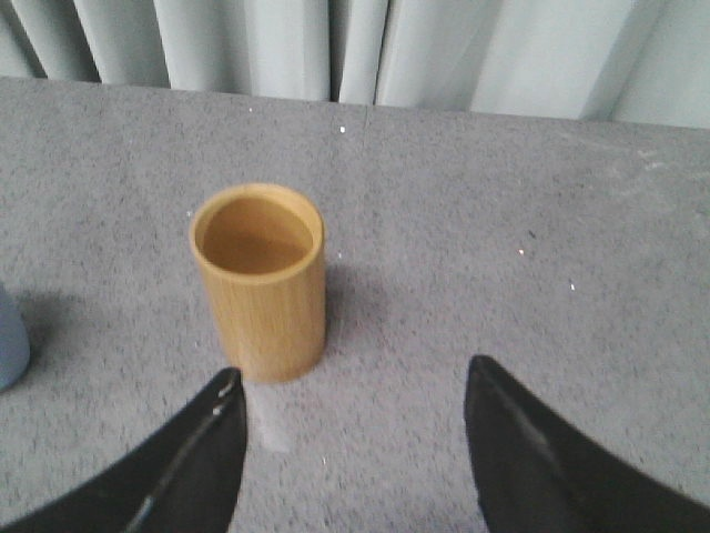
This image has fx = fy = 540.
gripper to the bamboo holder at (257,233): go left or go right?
left
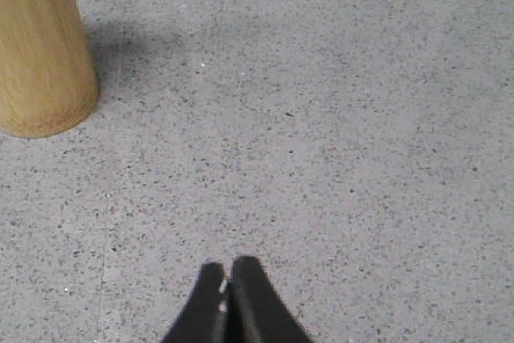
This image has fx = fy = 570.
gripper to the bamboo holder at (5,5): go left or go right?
left
